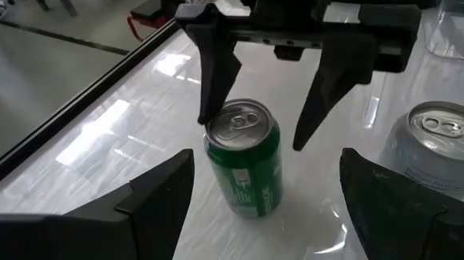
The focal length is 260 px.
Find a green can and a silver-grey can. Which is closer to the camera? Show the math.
Green can: at (244, 166), depth ≈ 19.9 cm
Silver-grey can: at (442, 149), depth ≈ 17.2 cm
Comparison: 17.2 < 19.9
Closer to the camera: silver-grey can
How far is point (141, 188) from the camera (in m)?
0.071
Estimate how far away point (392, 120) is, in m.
0.351
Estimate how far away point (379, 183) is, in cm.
7.7
